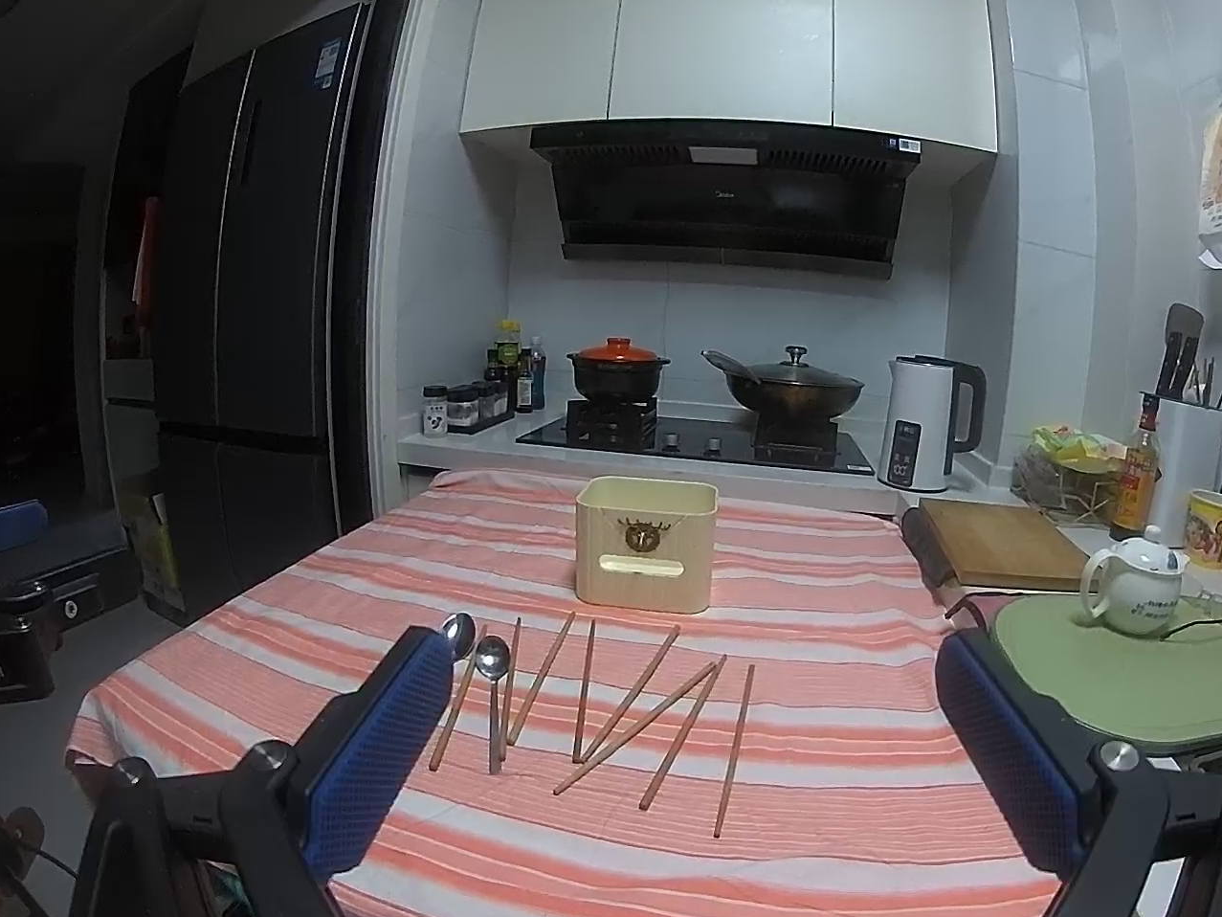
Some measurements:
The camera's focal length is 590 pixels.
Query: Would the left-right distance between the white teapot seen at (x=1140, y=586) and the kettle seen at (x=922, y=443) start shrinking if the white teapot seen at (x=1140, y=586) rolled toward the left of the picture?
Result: Yes
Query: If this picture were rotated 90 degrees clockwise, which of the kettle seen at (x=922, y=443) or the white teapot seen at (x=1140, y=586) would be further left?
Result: The white teapot
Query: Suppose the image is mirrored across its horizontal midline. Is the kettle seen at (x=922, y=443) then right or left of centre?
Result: Right
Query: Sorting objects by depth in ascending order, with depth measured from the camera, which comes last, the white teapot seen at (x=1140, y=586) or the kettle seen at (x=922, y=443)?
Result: The kettle
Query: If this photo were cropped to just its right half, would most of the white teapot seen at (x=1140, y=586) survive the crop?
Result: Yes
